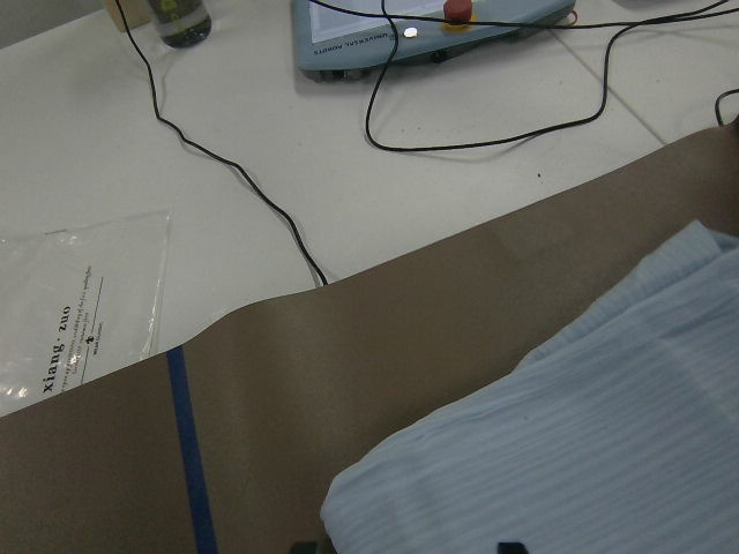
Where along the depth axis is the surface at <91, 255>, counting from the camera? Give it in inches. Tell me briefly.
Answer:
About 20.3in from the camera.
I want to know how far the surface at <639, 176> is from the surface at <236, 99>. Give it in inches. Tell me briefly.
Answer:
Around 17.7in, point to point.
The surface at <326, 115> closer than 31in to the lens?
Answer:
Yes
How far away does the surface at <639, 176> sit from the point where this was shot? Give it in inches. Tell me briefly.
Answer:
Depth: 12.5in.
What's the camera's distance to the surface at <736, 478>? Give it in inches. Tell me briefly.
Answer:
About 9.0in.
Judge whether the surface at <236, 99> lies more than 10in away from the camera.
Answer:
Yes
Is the surface at <619, 233> nearer the camera than the surface at <694, 290>, or is it the reverse? Answer in a sentence.
Answer:
That would be the surface at <694, 290>.
distance the surface at <619, 233> and the surface at <91, 255>
Give it in inches. Tell me briefly.
Answer:
Looks like 18.1in.
